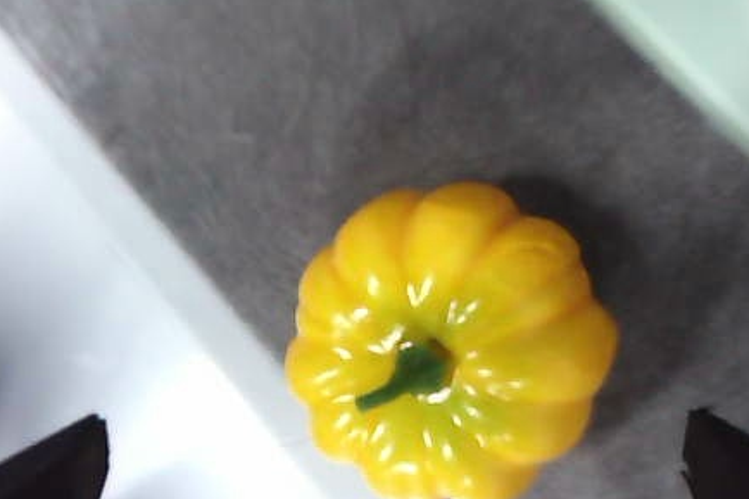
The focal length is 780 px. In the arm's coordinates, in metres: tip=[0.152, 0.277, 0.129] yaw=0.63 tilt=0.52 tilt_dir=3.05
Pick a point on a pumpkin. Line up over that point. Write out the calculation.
Pumpkin: pixel (449, 339)
Spot straight below the gripper: (498, 374)
Error right in the picture ≈ -0.012 m
Error up in the picture ≈ 0.007 m
Picture right, in the arm's axes = (cos(yaw), sin(yaw)) = (cos(0.63), sin(0.63)) = (0.808, 0.589)
Picture up, in the arm's axes = (-sin(yaw), cos(yaw)) = (-0.589, 0.808)
Move = error right · picture right + error up · picture up = -0.012 · (0.808, 0.589) + 0.007 · (-0.589, 0.808) = (-0.014, -0.001) m
New position = tip + move = (0.152, 0.277) + (-0.014, -0.001) = (0.138, 0.276) m
Distance to move = √((-0.014)² + (-0.001)²) = 0.014 m
Lined up already (within 0.02 m)? 0.014 < 0.02, so yes
